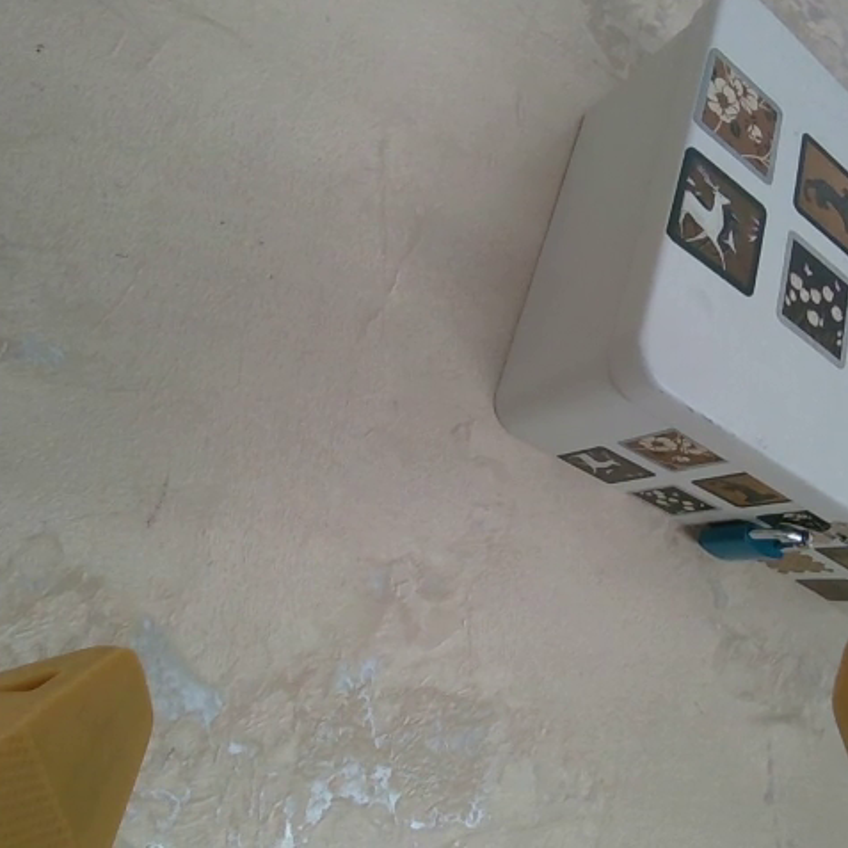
jaw alignment to the white box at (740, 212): right by 8.6 cm, then up by 3.2 cm
fingertips to the small blue padlock: 21.7 cm
depth at the white box: 23.1 cm
